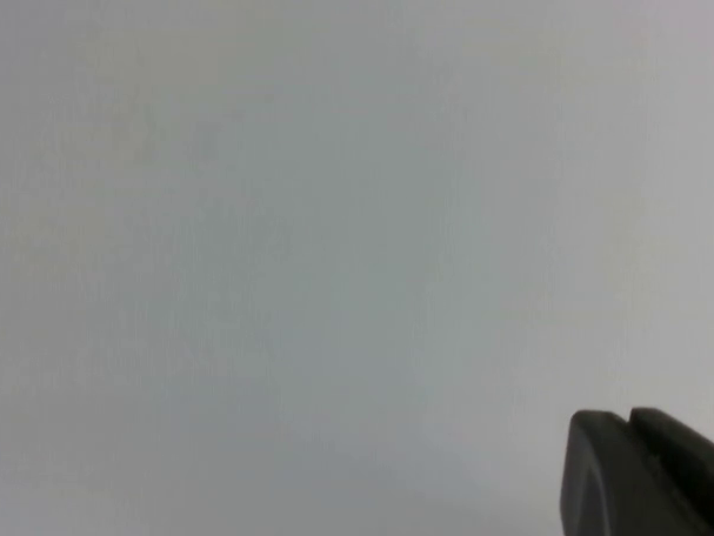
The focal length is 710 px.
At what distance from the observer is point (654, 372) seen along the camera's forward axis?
43.9 centimetres

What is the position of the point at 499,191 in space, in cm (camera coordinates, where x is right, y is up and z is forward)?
(8.4, 4.5, 42.1)

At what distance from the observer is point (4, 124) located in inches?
16.16

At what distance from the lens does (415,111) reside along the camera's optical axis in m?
0.413

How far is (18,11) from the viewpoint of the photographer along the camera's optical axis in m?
0.402

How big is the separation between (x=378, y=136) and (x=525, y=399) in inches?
7.25

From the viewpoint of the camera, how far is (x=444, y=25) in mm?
406

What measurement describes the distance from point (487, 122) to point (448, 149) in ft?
0.087

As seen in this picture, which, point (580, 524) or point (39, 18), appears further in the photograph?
point (39, 18)

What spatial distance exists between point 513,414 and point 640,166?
0.545 ft

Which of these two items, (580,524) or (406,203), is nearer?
(580,524)

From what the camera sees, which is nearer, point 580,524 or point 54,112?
point 580,524

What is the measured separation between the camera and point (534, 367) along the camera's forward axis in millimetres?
438

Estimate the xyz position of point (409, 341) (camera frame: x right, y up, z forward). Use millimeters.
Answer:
(32, -45, 434)

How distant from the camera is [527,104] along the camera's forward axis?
41.3cm

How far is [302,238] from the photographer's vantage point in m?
0.423

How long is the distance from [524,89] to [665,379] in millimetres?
196

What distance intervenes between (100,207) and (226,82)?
104mm

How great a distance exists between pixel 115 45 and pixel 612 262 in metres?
0.314

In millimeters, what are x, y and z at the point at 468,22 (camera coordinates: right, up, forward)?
(63, 138, 406)

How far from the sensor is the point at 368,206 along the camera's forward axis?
16.56 inches
